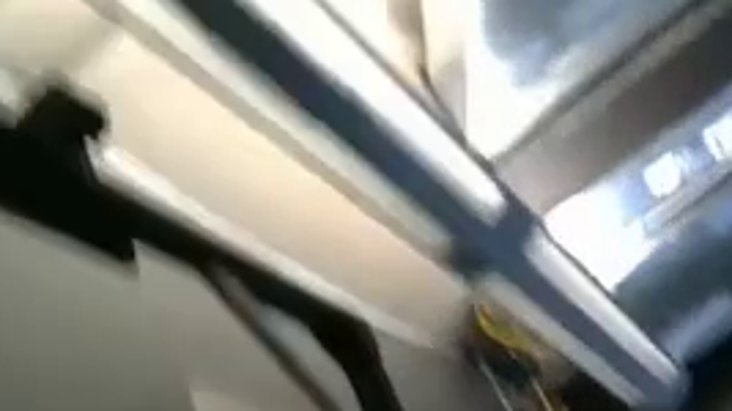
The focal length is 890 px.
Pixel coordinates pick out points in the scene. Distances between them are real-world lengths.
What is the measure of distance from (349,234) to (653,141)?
0.774 meters

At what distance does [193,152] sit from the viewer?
185.3cm

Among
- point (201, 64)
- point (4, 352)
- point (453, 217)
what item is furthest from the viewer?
point (4, 352)

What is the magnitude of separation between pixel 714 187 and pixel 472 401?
1.189 meters

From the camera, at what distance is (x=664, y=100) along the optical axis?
6.784 ft

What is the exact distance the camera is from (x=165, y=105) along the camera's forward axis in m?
1.766

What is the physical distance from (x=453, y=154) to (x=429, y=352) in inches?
60.44

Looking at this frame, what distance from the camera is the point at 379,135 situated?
1.270 m

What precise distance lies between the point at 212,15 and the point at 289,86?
0.136 meters

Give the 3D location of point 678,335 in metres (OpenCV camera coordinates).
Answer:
(1.040, 0.428, 2.830)

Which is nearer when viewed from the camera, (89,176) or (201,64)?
(89,176)

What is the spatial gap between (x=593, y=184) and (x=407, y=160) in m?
0.995

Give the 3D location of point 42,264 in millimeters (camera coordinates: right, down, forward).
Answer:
(-610, 124, 1903)

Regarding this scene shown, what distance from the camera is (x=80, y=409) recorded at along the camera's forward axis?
2.204 m

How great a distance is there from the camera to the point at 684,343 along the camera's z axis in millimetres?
2874

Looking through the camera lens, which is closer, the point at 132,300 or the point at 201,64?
the point at 201,64

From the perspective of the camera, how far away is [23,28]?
1.582 m

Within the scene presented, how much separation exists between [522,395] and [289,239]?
136.8 cm

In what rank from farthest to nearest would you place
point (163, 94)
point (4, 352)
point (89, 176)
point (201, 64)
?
1. point (4, 352)
2. point (163, 94)
3. point (201, 64)
4. point (89, 176)

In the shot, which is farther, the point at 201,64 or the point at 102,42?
the point at 102,42

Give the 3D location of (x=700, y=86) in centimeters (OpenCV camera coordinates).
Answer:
(79.7, -29.3, 206.7)

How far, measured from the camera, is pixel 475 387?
302.8 centimetres

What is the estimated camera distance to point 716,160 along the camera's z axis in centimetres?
225.7
